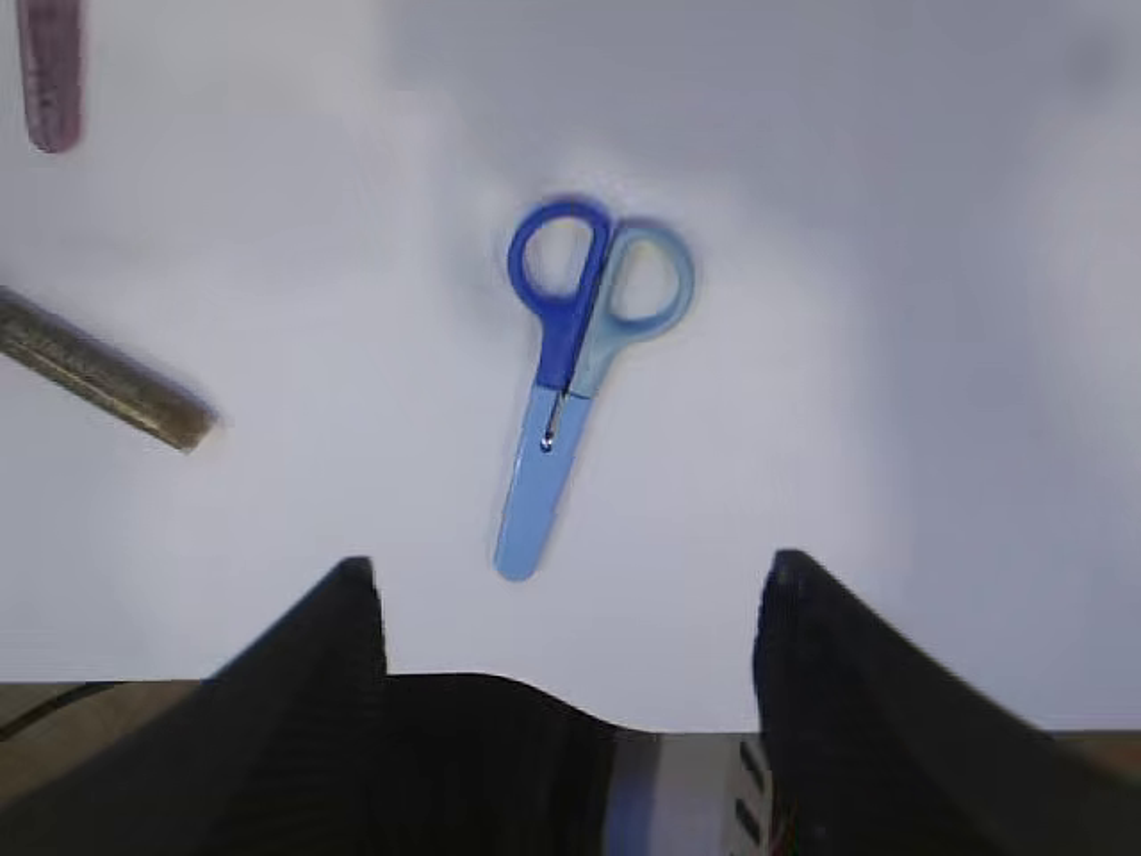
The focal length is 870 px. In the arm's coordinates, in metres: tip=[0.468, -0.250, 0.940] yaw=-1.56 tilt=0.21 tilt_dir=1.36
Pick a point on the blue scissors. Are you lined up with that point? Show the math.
Blue scissors: at (574, 371)
Where the gripper would land: (655, 302)
Error right in the picture ~ -0.022 m
Error up in the picture ~ -0.021 m
Picture right, in the arm's axes = (cos(yaw), sin(yaw)) = (cos(-1.56), sin(-1.56)) = (0.011, -1.000)
Picture up, in the arm's axes = (-sin(yaw), cos(yaw)) = (1.000, 0.011)
Move = error right * picture right + error up * picture up = -0.022 * (0.011, -1.000) + (-0.021) * (1.000, 0.011) = (-0.021, 0.022) m
New position = tip + move = (0.468, -0.250) + (-0.021, 0.022) = (0.447, -0.228) m
Distance to move = sqrt((-0.021)**2 + 0.022**2) = 0.030 m
Lined up (within 0.02 m)? 0.030 >= 0.02, so no
